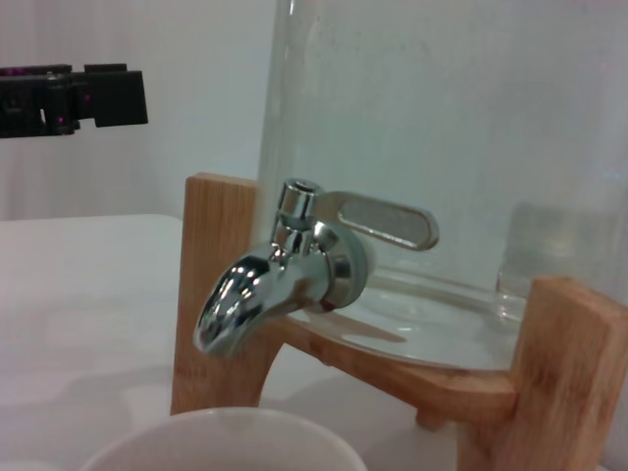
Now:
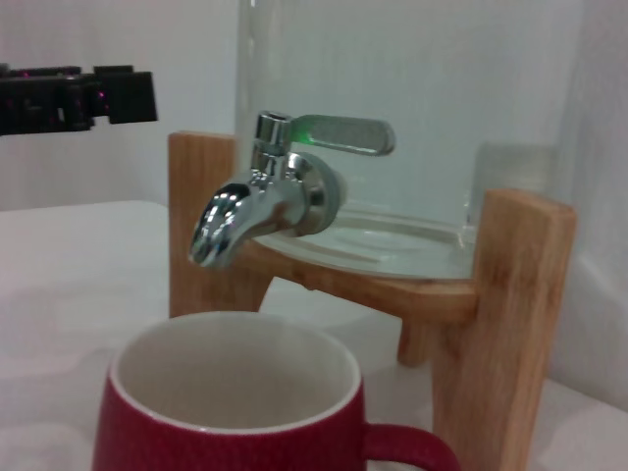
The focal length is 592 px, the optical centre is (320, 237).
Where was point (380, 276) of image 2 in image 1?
[407, 361]
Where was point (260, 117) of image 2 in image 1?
[285, 187]
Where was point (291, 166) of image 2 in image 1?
[316, 235]
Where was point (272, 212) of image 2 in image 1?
[293, 290]
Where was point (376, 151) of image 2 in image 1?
[416, 245]
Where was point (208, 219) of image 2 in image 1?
[222, 293]
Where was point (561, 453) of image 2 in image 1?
out of view
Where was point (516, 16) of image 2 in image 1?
[582, 87]
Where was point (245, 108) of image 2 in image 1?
[271, 161]
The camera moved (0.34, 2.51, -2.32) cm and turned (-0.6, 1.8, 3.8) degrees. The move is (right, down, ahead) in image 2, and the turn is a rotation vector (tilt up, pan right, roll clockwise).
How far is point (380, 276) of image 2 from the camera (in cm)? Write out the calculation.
Same point in image 1: (407, 361)
Lens distortion: small
Corrected for the turn = (407, 361) rotated by (0.6, -1.8, -3.8) degrees = (396, 349)
Shift in y = 349 - 276 = 73 px
Pixels from centre = 349 - 237 = 112 px
Depth = (focal length * move down - pixels from centre * move ahead) / shift = (592 * 2.51 - 112 * (-2.32)) / 73 = (1485.92 - (-259.84)) / 73 = 1745.76 / 73 = 23.9 cm
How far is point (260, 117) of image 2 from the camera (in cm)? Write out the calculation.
Same point in image 1: (285, 187)
Lens distortion: small
Corrected for the turn = (285, 187) rotated by (0.6, -1.8, -3.8) degrees = (263, 184)
Shift in y = 184 - 117 = 67 px
Pixels from centre = 184 - 237 = -53 px
Depth = (focal length * move down - pixels from centre * move ahead) / shift = (592 * 2.51 - (-53) * (-2.32)) / 67 = (1485.92 - 122.96) / 67 = 1362.96 / 67 = 20.3 cm
